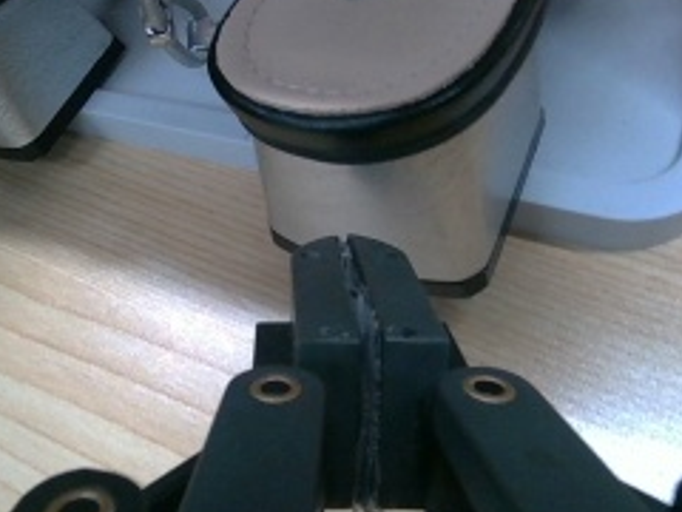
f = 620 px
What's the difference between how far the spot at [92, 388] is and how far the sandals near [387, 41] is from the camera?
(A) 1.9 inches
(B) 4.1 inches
(A)

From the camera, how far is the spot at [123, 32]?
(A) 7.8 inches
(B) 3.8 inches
(A)

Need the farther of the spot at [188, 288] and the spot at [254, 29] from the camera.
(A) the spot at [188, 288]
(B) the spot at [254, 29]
(A)

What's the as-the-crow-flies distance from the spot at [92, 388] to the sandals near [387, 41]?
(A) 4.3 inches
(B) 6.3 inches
(A)

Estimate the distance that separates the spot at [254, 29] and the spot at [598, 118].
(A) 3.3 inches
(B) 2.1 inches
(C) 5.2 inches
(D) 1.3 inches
(A)

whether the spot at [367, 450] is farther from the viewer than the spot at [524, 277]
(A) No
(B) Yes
(A)

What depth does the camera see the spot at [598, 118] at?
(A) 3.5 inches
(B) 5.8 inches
(B)

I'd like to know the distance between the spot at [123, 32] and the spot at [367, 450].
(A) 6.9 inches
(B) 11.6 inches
(A)

